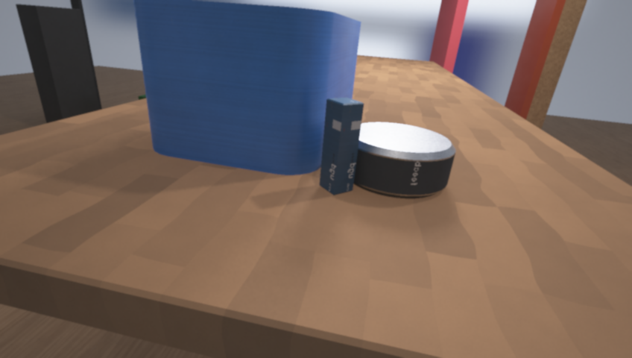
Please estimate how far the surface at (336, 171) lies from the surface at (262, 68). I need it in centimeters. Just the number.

8.8

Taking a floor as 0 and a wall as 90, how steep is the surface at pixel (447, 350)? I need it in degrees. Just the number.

0

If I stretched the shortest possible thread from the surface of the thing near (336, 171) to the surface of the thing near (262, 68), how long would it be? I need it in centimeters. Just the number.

2.3

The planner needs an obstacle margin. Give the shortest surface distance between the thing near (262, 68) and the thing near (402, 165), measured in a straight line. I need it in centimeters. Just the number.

1.6

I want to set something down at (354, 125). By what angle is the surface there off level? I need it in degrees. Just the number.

90

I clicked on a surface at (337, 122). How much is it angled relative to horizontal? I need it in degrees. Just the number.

90

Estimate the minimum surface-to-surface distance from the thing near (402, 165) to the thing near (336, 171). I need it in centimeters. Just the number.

0.5

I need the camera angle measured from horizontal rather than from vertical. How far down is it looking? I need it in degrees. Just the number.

24

